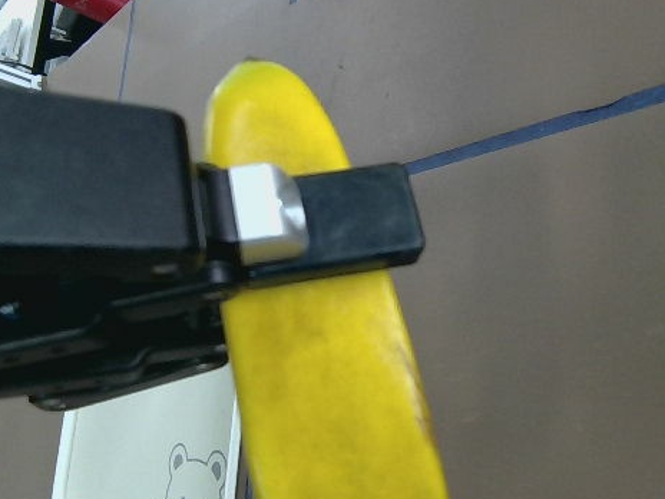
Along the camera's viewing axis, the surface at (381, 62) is 515 millimeters out.
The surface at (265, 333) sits 127 millimeters from the camera.
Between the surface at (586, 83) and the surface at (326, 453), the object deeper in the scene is the surface at (586, 83).
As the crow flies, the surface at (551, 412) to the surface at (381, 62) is 294 millimeters.
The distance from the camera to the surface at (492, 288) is 394 millimeters.
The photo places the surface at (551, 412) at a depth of 350 millimeters.
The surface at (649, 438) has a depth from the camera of 310 millimeters.
